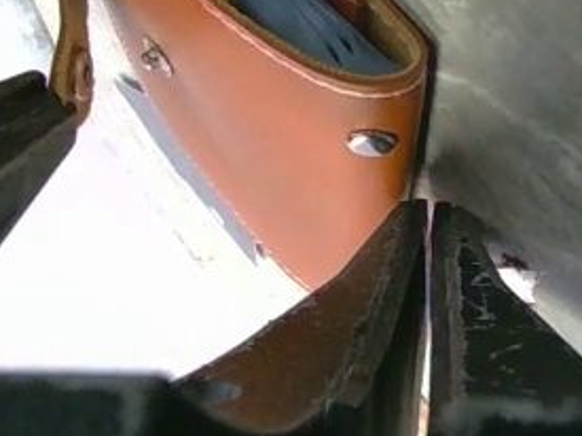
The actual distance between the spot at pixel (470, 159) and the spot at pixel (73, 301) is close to 61.7 centimeters.
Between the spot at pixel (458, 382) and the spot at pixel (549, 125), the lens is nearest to the spot at pixel (458, 382).
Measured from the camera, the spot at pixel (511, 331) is 9.1 centimeters away.
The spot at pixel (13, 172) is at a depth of 16.5 centimeters.
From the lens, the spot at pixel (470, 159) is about 12.8 centimeters away.
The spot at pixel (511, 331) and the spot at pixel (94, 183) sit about 65.4 centimeters from each other.
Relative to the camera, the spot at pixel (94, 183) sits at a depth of 72.3 centimeters.
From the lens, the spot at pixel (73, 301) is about 71.5 centimeters away.
